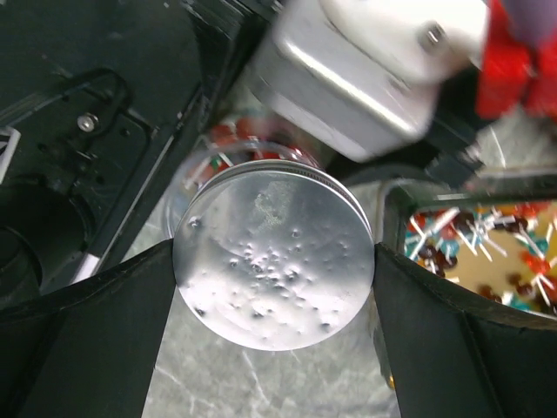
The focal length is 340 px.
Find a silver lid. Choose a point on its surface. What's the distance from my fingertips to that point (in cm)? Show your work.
Where the fingertips would meet: at (273, 249), depth ~ 14.9 cm
Silver lid: at (273, 243), depth ~ 13.5 cm
Forward = object depth - fingertip depth = 13.5 - 14.9 = -1.4 cm
Right of the fingertips ~ 0.1 cm
Down from the fingertips ~ -0.4 cm
Distance = sqrt(forward**2 + right**2 + down**2) = sqrt((-1.4)**2 + 0.1**2 + (-0.4)**2) = 1.5 cm
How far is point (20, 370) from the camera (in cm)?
6.2
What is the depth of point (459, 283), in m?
0.294
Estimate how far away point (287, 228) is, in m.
0.133
